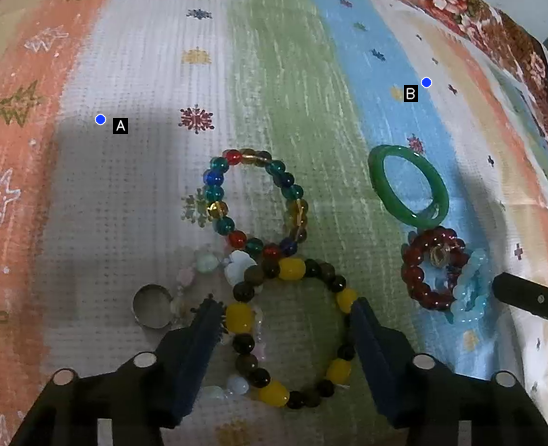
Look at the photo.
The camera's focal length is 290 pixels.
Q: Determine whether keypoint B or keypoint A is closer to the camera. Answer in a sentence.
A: Keypoint A is in front.
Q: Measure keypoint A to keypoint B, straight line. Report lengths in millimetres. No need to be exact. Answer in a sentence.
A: The distance is about 344 mm.
